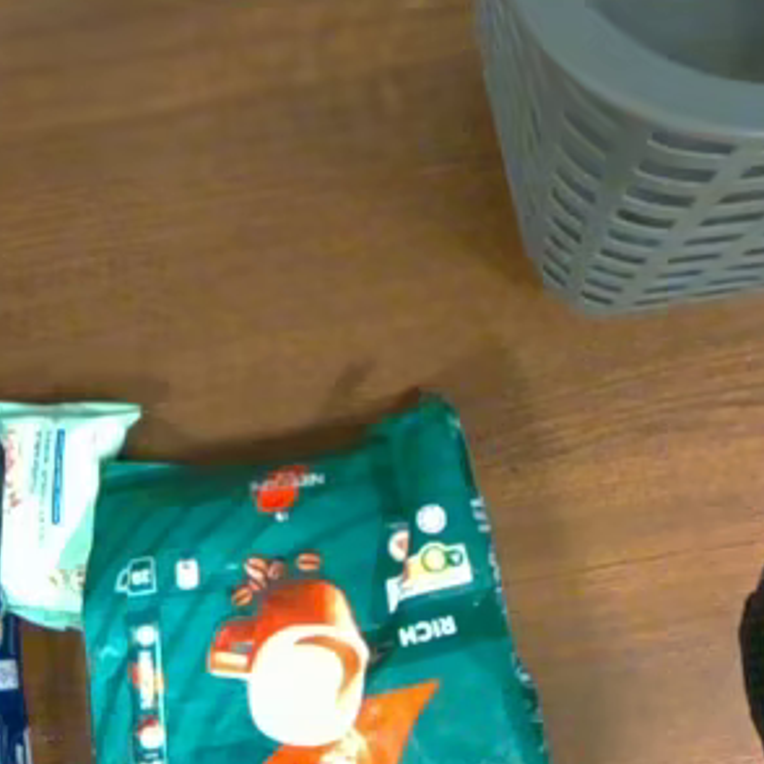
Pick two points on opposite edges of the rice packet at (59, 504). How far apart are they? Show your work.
Physical span ≈ 11.5 cm
Endpoints: (57, 627), (62, 404)
Span in pixels = √((62 − 57)² + (627 − 404)²) = 223 px
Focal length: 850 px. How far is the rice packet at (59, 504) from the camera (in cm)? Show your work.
Distance = focal length × physical span / span in pixels = 850 × 11.5 / 223 = 43.8 cm
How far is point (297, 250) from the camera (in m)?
0.52
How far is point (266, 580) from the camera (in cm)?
39.4
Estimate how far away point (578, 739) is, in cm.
41.5
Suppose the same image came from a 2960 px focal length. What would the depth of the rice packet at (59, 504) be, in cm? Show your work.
Distance = focal length × physical span / span in pixels = 2960 × 11.5 / 223 = 152.6 cm
